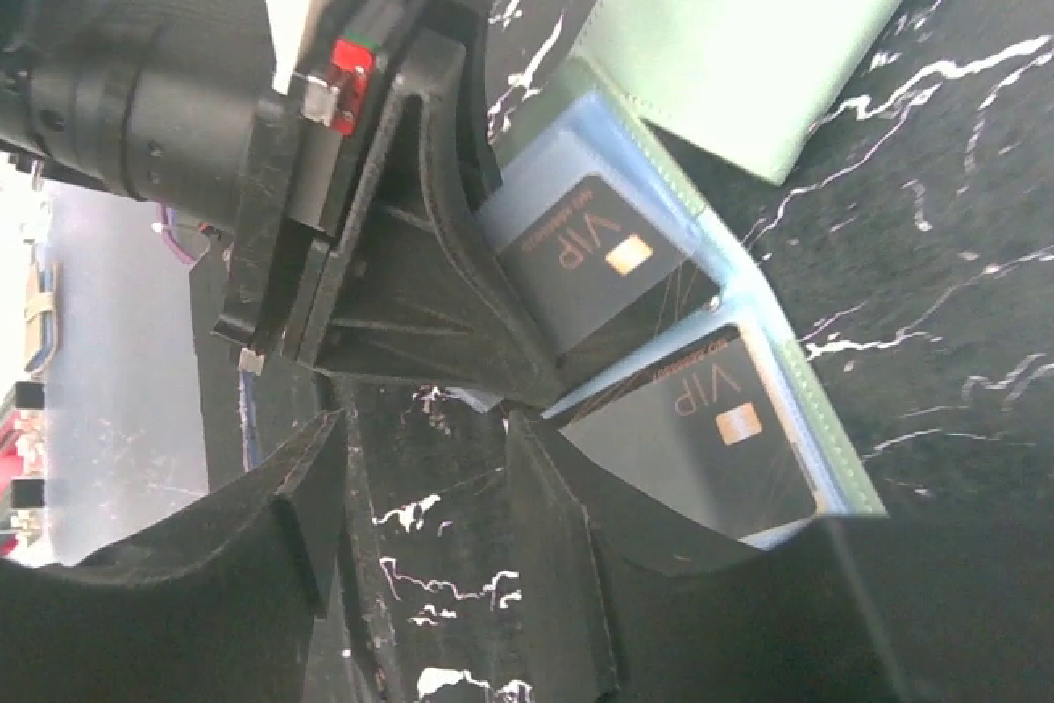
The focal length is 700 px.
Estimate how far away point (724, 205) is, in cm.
20.6
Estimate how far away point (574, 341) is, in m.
0.212
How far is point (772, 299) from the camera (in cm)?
18.5
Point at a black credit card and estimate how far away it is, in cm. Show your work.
Position in the image: (606, 281)
Edges: (556, 202), (645, 340)
Apparent span = √((645 − 556)² + (340 − 202)²) = 164 px
True span ≈ 4.9 cm
Depth = focal length × true span ÷ apparent span = 700 × 4.9 ÷ 164 = 20.9 cm
